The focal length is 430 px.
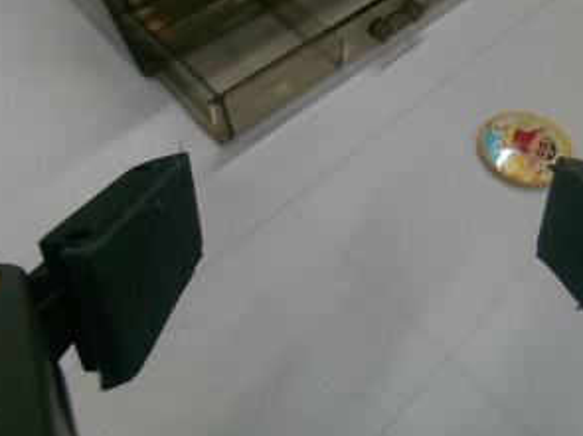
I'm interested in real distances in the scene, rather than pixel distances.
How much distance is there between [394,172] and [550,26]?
147 millimetres

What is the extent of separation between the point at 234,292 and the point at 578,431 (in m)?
0.136

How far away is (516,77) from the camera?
220 mm

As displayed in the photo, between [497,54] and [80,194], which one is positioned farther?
[497,54]

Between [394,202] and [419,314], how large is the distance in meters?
0.052

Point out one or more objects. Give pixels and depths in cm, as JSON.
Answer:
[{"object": "round yellow badge", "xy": [522, 150], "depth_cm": 19.0}]

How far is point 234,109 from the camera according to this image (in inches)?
7.83

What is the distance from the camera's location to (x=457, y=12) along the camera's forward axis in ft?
0.813

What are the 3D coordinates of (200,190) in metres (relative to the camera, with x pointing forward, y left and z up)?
(0.200, 0.040, 0.012)

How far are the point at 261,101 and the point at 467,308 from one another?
0.132 m

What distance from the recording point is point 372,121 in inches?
8.36

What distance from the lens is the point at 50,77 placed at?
0.242 metres

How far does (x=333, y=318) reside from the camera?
0.545 ft

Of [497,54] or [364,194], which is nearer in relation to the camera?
[364,194]

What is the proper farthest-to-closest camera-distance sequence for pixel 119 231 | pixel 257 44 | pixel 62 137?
pixel 257 44 → pixel 62 137 → pixel 119 231

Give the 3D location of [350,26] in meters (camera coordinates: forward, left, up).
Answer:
(0.211, -0.030, 0.095)

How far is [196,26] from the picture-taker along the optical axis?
0.236 m

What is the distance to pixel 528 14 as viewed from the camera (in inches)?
9.61
